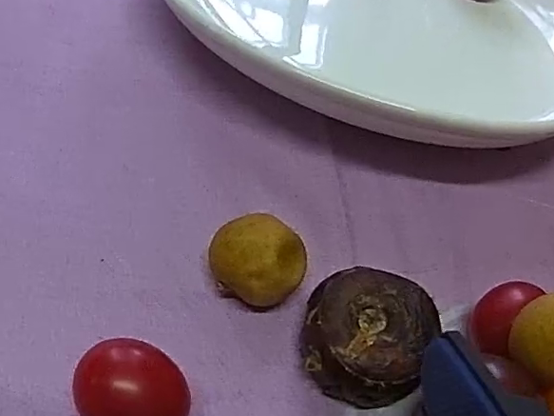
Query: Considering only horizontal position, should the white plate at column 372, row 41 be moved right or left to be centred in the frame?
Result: Left.
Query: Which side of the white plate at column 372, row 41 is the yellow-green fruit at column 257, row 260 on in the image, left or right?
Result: Left.
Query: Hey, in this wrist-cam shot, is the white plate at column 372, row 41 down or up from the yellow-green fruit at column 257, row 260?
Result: Up.
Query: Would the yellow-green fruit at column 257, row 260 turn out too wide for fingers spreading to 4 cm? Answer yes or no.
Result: No.
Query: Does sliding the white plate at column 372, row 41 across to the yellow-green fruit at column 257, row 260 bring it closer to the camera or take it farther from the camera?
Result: Closer.
